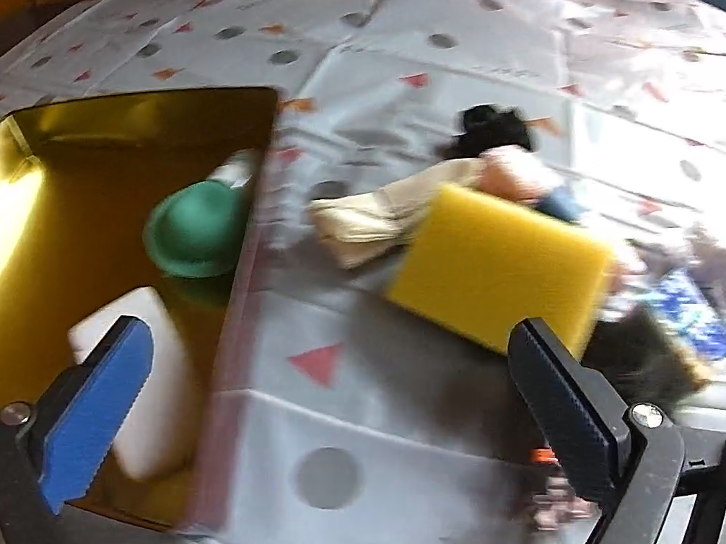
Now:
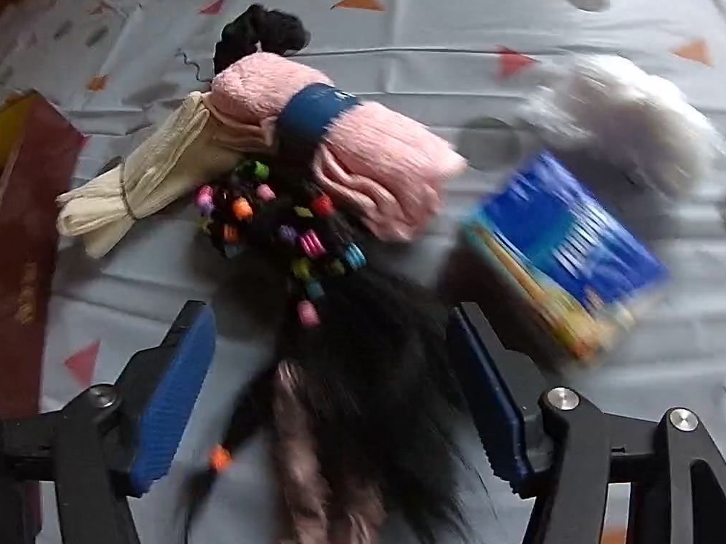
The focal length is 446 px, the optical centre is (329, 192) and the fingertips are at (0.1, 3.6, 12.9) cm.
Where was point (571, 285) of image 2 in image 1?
[696, 348]
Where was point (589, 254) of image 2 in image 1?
[707, 333]
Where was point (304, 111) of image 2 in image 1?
[557, 204]
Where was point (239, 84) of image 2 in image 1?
[513, 167]
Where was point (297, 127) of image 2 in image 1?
[552, 214]
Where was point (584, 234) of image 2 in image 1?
[701, 321]
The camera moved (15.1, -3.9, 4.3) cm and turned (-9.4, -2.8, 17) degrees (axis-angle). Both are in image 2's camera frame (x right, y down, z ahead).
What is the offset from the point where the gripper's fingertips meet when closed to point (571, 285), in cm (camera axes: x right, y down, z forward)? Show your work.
Match in image 1: (696, 348)
Lens distortion: too large to triangulate
Estimated depth: about 13.5 cm
Right of the camera: about 8.4 cm
Down from the camera: about 3.2 cm
Offset = (right, down, depth) - fingertips = (8.4, 3.2, 13.5) - (0.1, 3.6, 12.9) = (8.3, -0.4, 0.6) cm
Would the fingertips close on that exact spot? no
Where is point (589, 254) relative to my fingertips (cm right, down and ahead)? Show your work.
Match in image 1: (707, 333)
Lens distortion: too large to triangulate
Estimated depth: about 13.8 cm
Right of the camera: about 9.3 cm
Down from the camera: about 2.2 cm
Offset = (right, down, depth) - fingertips = (9.3, 2.2, 13.8) - (0.1, 3.6, 12.9) = (9.2, -1.4, 0.9) cm
Would the fingertips close on that exact spot? no
